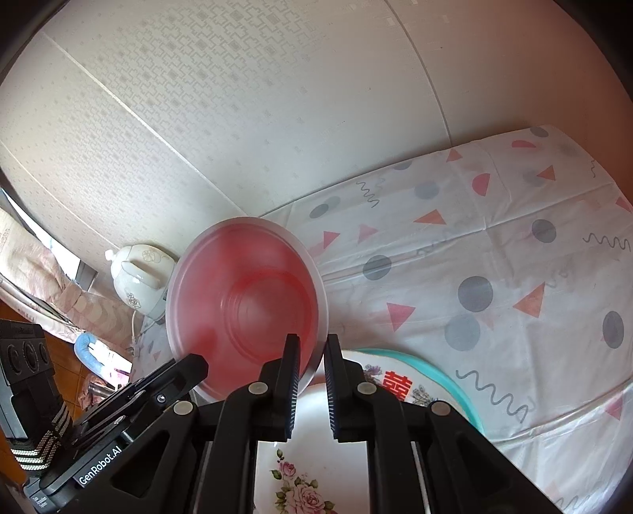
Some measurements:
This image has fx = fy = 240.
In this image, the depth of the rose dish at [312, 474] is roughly 15 cm.
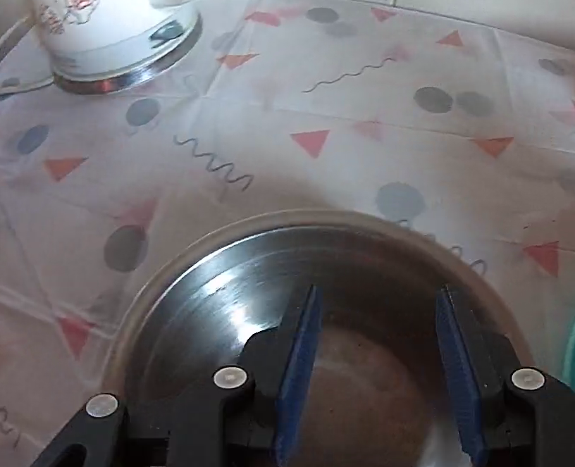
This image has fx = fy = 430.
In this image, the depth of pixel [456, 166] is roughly 27 cm.
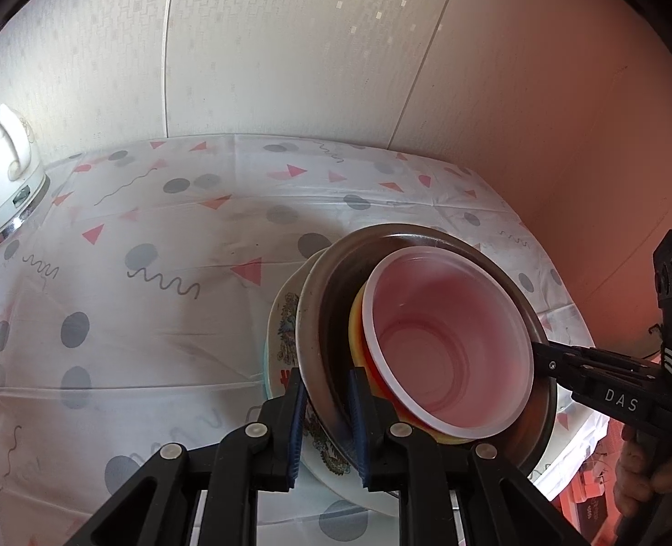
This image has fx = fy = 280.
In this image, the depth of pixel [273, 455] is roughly 6 cm.
